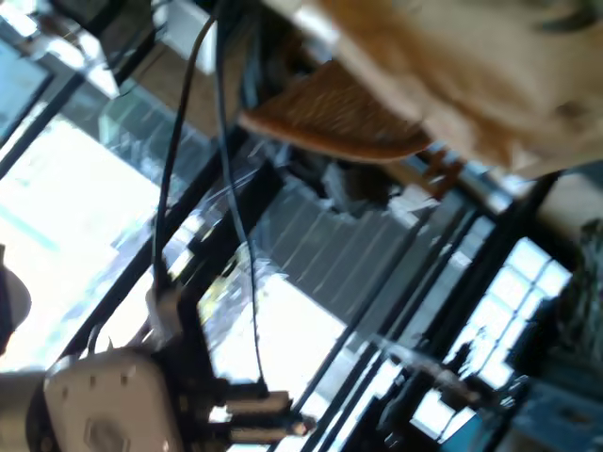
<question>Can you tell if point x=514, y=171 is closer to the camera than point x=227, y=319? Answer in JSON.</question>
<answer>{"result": true}</answer>
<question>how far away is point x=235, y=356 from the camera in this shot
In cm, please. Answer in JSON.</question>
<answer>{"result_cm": 334}</answer>
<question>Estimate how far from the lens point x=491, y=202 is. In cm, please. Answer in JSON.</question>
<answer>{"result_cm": 298}</answer>
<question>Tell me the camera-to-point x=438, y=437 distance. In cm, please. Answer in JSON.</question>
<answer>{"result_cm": 220}</answer>
